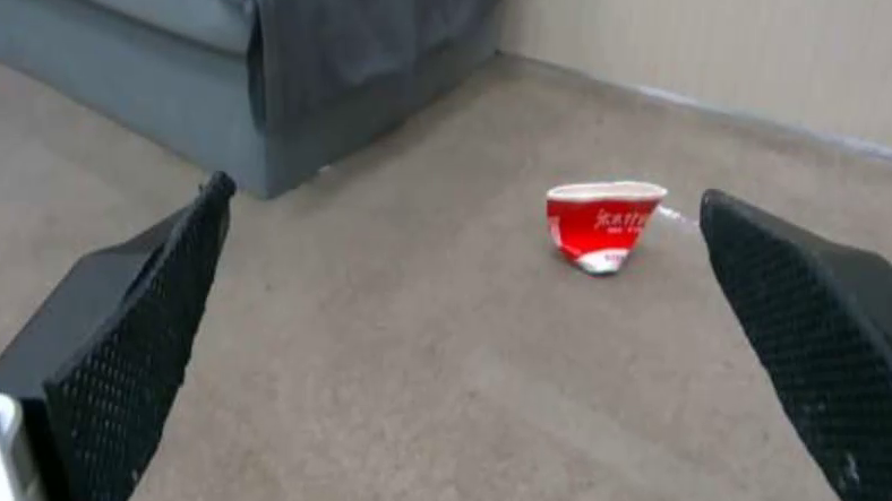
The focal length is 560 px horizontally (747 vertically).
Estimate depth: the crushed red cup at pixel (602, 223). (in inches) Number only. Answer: 28.3
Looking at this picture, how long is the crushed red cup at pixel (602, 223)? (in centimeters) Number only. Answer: 13.1
